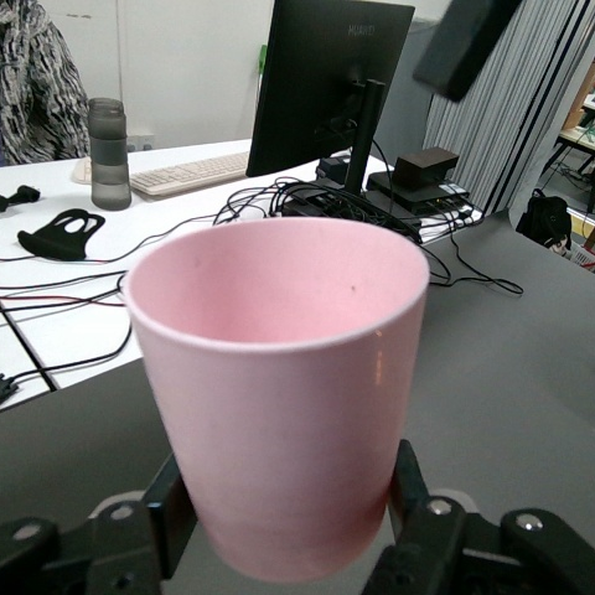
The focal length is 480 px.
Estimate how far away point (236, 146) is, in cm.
143.5
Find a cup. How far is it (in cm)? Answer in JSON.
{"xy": [277, 325], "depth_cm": 14.7}
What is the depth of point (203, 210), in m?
1.089
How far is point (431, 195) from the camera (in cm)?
128.3
